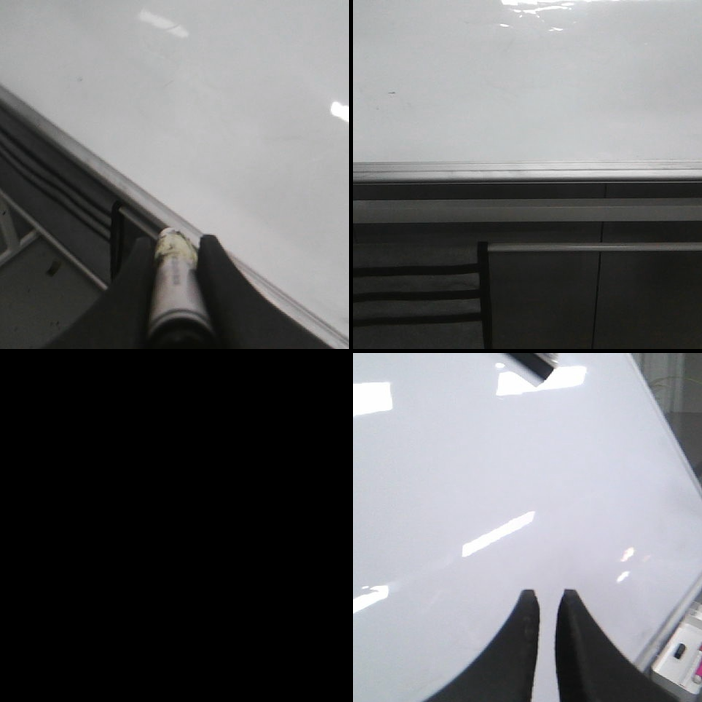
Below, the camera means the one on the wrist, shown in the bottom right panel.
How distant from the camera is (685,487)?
30.22 inches

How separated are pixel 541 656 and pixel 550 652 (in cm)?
1.5

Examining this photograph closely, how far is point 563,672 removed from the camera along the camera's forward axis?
9.4 cm

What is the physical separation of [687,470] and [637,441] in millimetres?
191

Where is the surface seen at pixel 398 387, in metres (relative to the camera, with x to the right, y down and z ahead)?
(-0.135, -0.148, 0.387)

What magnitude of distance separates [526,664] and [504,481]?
389 millimetres

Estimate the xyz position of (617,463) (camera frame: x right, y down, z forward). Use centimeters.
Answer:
(15.7, -11.2, 62.1)

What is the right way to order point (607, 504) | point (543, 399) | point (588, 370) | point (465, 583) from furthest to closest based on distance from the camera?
1. point (588, 370)
2. point (607, 504)
3. point (543, 399)
4. point (465, 583)

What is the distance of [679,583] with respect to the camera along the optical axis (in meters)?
0.649

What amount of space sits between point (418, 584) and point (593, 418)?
0.409m

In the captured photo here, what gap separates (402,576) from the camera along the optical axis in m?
0.349

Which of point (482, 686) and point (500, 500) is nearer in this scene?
point (482, 686)

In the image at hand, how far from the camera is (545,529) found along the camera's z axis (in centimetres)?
47.9

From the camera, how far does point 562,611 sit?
0.324 feet

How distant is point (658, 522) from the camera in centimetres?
65.8

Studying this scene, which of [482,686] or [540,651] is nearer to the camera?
[482,686]

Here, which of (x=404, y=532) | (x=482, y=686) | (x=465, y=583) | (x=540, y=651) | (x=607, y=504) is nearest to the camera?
(x=482, y=686)

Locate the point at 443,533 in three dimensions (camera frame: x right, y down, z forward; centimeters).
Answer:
(-8.7, 0.6, 38.5)

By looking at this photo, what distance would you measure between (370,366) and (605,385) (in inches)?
16.87

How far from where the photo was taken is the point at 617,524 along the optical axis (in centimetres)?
58.0

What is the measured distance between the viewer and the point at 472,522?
410 mm

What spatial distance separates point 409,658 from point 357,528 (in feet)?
0.405

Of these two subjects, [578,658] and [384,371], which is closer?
[578,658]
